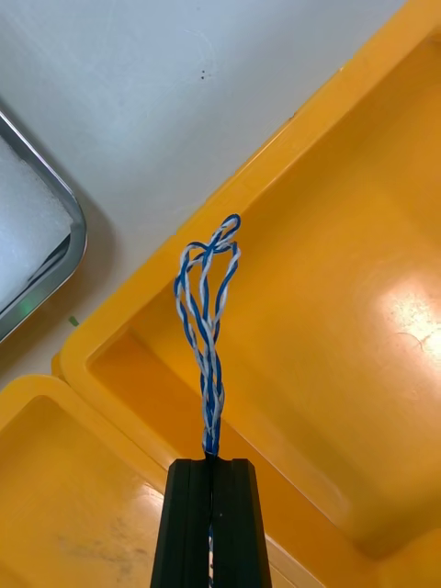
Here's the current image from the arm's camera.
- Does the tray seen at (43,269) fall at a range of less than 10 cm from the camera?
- No.
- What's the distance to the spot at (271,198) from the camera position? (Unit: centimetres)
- 23.9 cm.
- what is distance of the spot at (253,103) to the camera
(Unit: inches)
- 8.9 in.
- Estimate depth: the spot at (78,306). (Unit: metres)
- 0.268 m.
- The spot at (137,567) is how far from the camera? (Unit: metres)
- 0.331 m.
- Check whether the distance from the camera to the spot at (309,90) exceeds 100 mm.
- Yes.
